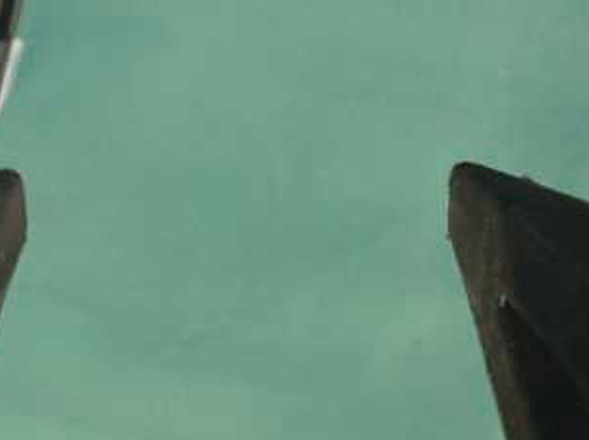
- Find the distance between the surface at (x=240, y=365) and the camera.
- 39.1 cm
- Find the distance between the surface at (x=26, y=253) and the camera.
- 37.7 cm
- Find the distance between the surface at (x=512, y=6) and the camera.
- 34.3 cm
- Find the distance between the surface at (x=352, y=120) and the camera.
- 35.7 cm
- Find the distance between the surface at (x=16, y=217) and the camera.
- 15.1 cm
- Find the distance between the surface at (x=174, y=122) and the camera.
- 35.9 cm
